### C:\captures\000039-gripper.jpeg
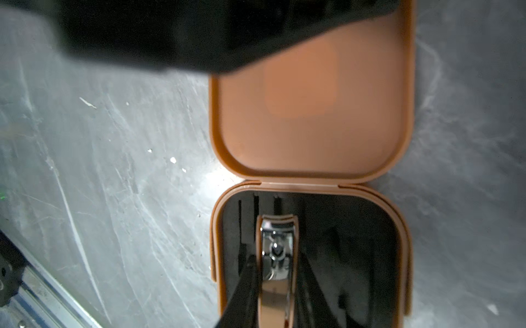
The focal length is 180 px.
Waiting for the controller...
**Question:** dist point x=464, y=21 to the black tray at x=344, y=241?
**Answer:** 115 mm

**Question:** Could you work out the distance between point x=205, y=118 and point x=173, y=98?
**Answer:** 28 mm

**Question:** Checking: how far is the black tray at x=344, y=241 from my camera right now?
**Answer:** 99 mm

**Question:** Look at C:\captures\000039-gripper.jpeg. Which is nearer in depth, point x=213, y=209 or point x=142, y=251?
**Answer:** Point x=213, y=209

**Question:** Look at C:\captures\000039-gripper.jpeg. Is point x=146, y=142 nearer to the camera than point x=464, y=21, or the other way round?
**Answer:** Point x=464, y=21

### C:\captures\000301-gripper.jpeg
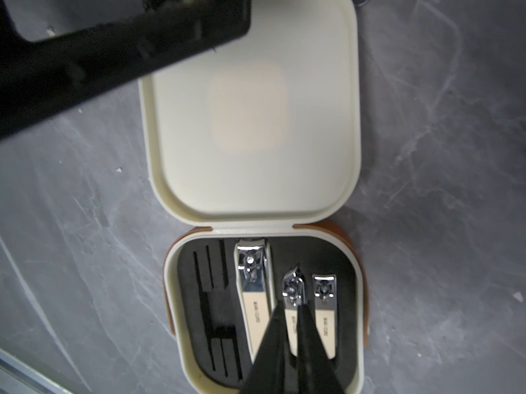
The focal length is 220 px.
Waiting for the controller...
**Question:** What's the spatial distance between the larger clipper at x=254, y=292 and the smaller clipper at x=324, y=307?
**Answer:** 38 mm

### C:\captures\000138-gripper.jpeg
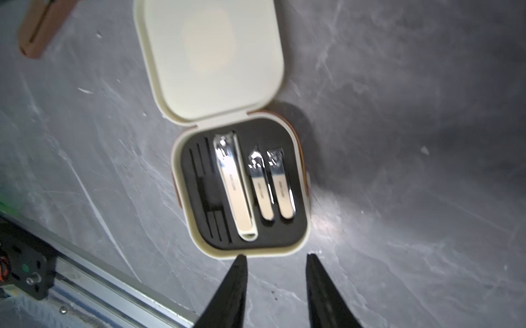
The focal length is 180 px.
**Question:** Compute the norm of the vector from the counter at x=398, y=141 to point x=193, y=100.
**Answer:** 164 mm

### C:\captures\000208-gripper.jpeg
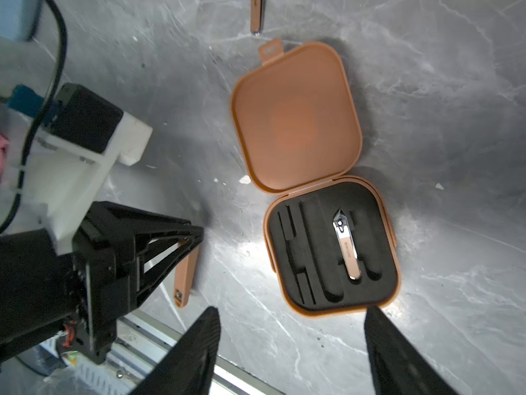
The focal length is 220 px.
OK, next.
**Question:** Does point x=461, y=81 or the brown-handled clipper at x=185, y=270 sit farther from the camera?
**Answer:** The brown-handled clipper at x=185, y=270

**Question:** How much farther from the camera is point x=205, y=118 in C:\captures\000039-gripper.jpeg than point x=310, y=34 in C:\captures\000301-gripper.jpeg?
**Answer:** 24 mm

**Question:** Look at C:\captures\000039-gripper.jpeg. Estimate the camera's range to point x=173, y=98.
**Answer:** 130 mm

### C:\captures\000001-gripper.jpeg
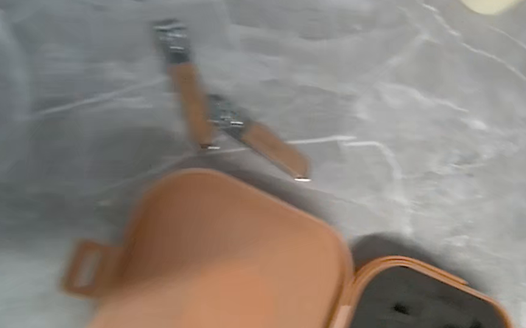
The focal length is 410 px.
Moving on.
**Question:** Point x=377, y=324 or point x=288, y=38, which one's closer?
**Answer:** Point x=377, y=324

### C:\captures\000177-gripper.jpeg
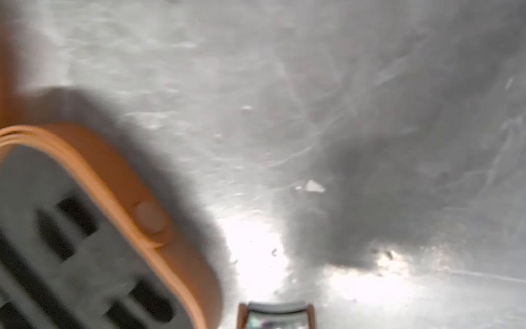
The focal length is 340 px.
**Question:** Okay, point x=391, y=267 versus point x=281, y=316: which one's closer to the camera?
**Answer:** Point x=281, y=316

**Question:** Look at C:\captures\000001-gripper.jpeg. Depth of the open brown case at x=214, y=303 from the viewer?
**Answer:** 198 mm

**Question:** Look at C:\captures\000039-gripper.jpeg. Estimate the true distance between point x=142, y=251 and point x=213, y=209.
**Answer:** 88 mm

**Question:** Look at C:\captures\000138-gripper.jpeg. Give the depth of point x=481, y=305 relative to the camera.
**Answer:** 142 mm

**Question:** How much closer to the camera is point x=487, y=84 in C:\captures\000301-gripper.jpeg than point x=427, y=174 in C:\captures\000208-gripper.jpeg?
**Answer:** 78 mm

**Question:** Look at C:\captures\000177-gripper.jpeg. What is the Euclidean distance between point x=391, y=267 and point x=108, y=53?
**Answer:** 120 mm

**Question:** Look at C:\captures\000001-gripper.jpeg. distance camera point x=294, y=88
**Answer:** 229 mm

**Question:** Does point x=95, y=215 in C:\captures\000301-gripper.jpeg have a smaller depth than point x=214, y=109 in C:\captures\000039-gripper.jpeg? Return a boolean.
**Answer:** False

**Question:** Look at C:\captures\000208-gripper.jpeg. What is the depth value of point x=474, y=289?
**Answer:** 164 mm

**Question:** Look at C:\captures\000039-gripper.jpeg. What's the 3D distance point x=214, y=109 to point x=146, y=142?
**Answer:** 67 mm

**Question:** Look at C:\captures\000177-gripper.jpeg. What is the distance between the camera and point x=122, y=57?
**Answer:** 118 mm

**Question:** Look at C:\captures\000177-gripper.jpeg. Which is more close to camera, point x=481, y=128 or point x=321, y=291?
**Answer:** Point x=481, y=128

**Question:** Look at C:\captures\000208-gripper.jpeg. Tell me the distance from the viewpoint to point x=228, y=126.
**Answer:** 234 mm

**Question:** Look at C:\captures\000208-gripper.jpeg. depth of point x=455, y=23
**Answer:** 156 mm

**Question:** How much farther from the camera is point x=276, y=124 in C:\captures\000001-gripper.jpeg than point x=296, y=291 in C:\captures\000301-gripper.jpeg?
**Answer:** 110 mm

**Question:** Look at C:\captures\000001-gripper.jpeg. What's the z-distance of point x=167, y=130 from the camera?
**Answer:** 221 mm

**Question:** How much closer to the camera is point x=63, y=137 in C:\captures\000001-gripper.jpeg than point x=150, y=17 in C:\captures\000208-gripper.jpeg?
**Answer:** 47 mm

